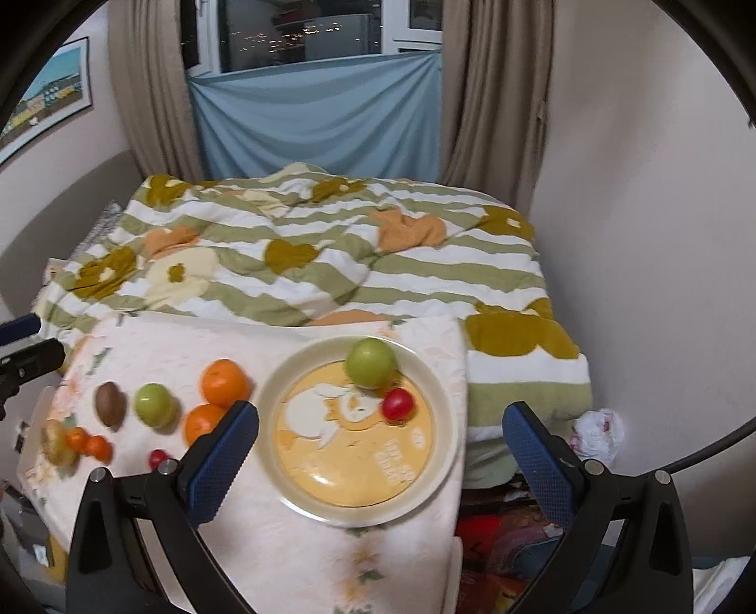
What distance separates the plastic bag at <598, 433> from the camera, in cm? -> 49cm or so.
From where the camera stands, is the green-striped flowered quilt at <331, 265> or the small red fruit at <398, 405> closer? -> The small red fruit is closer.
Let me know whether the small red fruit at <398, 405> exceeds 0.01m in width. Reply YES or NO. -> YES
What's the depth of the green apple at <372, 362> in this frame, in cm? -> Roughly 28cm from the viewpoint.
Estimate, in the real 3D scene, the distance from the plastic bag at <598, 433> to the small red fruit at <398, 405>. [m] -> Close to 0.57m.
